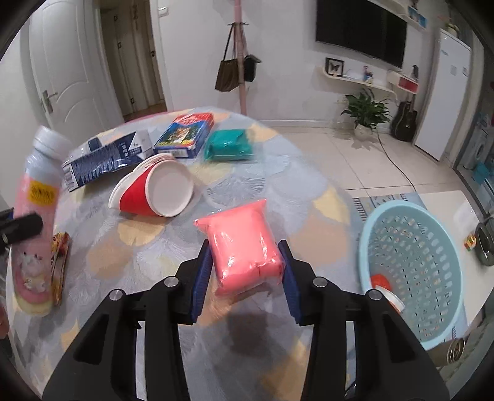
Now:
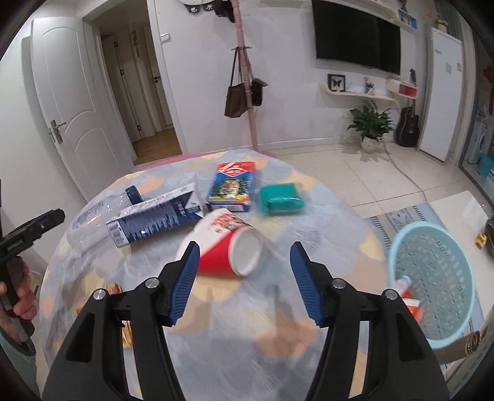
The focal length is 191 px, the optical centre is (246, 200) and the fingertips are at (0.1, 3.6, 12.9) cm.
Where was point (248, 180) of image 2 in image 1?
[199, 127]
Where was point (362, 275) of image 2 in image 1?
[315, 237]
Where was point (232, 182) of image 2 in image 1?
[183, 130]
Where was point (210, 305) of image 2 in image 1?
[131, 248]
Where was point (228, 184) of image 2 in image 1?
[179, 131]
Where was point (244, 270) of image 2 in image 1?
[168, 212]
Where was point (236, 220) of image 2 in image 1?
[167, 158]
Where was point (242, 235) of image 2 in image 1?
[161, 169]
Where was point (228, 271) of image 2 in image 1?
[148, 210]
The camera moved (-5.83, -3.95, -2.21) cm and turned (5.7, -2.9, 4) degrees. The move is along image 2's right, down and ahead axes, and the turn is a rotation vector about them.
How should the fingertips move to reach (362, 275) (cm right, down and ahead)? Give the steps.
Match in image 1: (315, 237)
Lens distortion: too large to triangulate
Estimated depth: about 16.2 cm
Right of the camera: about 12.2 cm
Down from the camera: about 7.9 cm
Offset = (right, down, depth) - fingertips = (12.2, 7.9, 16.2) - (0.1, 3.6, 12.9) = (12.1, 4.3, 3.3) cm
Between the fingers? no
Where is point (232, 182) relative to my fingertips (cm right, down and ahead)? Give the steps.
Match in image 1: (183, 130)
Lens distortion: too large to triangulate
Estimated depth: about 26.7 cm
Right of the camera = (x - centre x) * depth / focal length = (232 - 246) * 26.7 / 191 = -2.0 cm
Down from the camera = (y - centre y) * depth / focal length = (182 - 200) * 26.7 / 191 = -2.5 cm
Offset = (right, down, depth) - fingertips = (-2.0, -2.5, 26.7) - (0.1, 3.6, 12.9) = (-2.1, -6.1, 13.8) cm
Between the fingers? no
